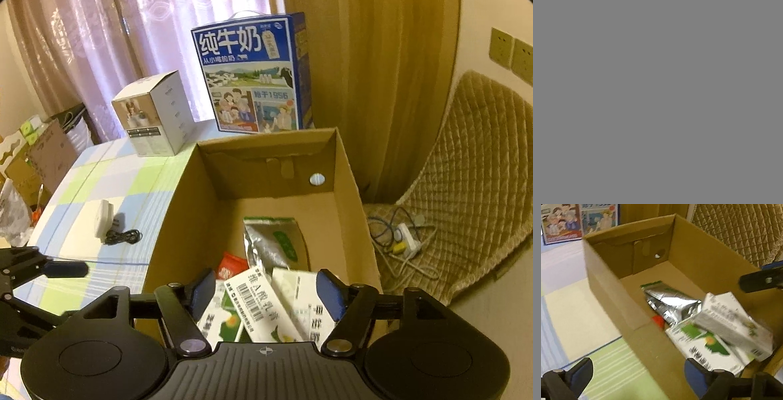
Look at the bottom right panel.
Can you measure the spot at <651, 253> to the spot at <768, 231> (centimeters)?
Approx. 46.0 cm.
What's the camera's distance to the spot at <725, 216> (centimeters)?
Approx. 71.1 cm.
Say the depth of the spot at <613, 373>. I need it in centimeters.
Approx. 28.2 cm.
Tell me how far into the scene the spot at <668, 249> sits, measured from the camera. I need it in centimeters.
Approx. 45.7 cm.
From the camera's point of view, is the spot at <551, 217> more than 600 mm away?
No.
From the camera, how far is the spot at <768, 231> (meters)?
Approx. 0.599 m.
